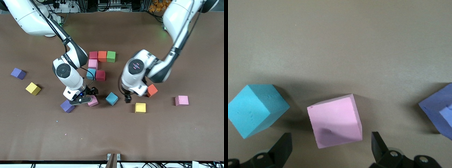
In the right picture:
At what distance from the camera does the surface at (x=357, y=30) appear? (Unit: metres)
0.237 metres
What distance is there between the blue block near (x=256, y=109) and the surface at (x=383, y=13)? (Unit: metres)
0.256 metres
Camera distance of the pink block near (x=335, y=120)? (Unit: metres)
0.182 metres
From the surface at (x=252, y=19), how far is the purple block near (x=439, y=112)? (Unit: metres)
0.357 metres
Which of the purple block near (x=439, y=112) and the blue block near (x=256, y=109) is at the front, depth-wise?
the purple block
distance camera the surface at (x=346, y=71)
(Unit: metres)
0.240 metres
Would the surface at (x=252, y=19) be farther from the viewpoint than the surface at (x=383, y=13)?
yes
